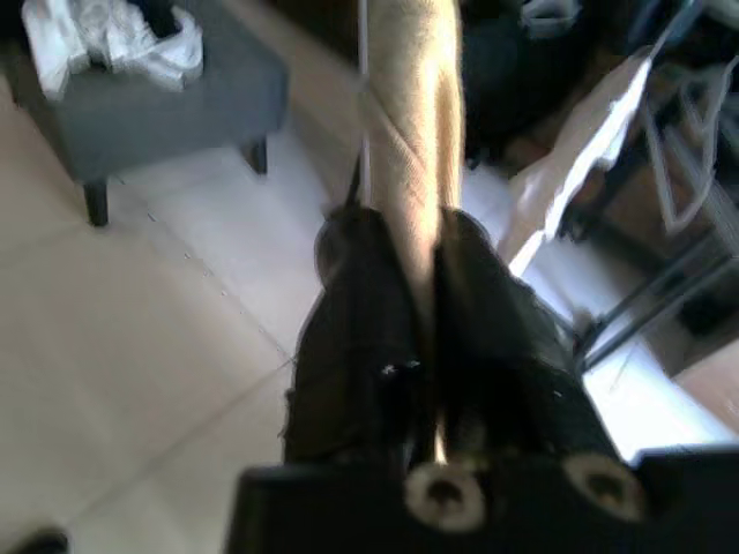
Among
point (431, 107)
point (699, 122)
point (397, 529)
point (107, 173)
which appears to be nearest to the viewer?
point (397, 529)

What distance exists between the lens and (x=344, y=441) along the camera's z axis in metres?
0.07

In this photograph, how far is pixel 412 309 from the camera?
6.8 cm

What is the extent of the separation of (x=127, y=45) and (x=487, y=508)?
1.06 metres

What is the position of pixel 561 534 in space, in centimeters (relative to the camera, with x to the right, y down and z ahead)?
(2.2, 3.1, 5.3)

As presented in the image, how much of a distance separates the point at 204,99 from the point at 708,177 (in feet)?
3.08

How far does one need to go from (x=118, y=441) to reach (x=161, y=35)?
785mm

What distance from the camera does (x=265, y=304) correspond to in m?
1.04

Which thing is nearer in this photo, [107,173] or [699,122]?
[699,122]

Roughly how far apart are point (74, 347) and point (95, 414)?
13.9cm

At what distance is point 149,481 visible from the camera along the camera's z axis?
80.1 cm

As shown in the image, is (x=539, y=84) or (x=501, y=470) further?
(x=539, y=84)

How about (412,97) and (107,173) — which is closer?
(412,97)

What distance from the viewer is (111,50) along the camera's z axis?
2.862 ft

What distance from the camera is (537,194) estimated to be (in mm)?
756

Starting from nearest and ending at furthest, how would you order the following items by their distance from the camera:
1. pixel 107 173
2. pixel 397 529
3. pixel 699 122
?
pixel 397 529, pixel 699 122, pixel 107 173

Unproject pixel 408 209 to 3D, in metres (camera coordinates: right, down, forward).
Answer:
(0.006, -0.009, 0.073)

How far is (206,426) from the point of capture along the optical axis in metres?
0.86

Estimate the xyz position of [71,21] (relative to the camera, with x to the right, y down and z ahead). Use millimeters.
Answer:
(-537, -447, 836)

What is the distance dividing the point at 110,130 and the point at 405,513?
103.8 centimetres

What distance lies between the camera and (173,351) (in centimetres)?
91.8

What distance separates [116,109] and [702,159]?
1014mm

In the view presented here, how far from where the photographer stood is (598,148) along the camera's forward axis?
29.06 inches
